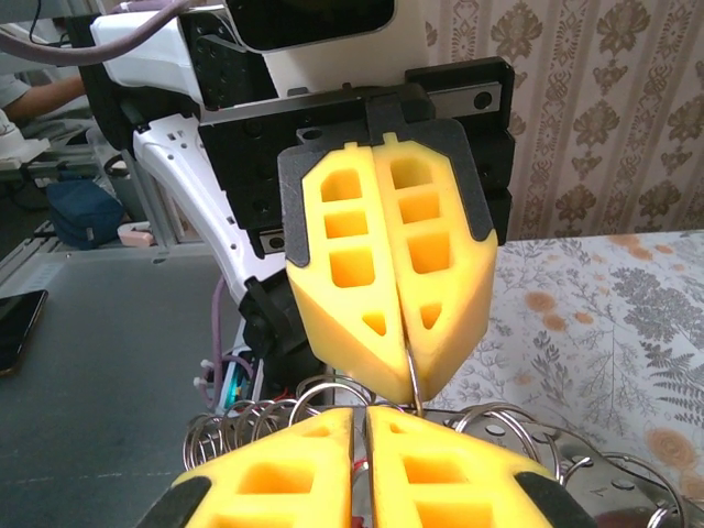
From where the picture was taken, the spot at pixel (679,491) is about 0.370m away.
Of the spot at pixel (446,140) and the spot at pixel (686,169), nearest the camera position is the spot at pixel (446,140).
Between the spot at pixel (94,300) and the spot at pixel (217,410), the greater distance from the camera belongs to the spot at pixel (94,300).
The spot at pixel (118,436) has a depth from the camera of 0.451m.
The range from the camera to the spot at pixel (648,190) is 0.718m.
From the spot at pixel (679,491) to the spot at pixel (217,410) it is 0.446m.
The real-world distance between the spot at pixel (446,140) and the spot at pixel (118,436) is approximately 0.486m.
